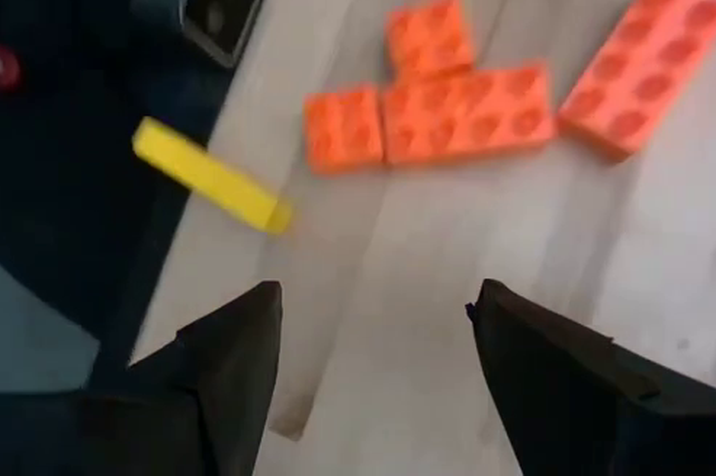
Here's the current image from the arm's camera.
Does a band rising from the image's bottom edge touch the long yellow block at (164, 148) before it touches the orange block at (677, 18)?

Yes

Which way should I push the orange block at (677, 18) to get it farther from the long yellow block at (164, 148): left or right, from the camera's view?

Right

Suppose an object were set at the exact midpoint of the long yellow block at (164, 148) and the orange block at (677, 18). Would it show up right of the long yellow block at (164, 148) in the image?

Yes

